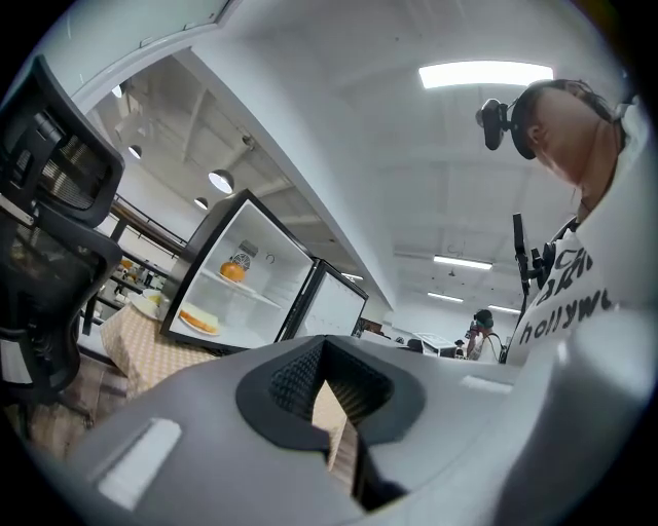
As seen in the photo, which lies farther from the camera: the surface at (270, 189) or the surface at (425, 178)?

the surface at (270, 189)

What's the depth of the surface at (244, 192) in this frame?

1.3 feet

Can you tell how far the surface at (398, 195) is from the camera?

9.3 feet

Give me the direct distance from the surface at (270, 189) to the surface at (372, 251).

9.9 feet

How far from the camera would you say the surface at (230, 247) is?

1.9 feet

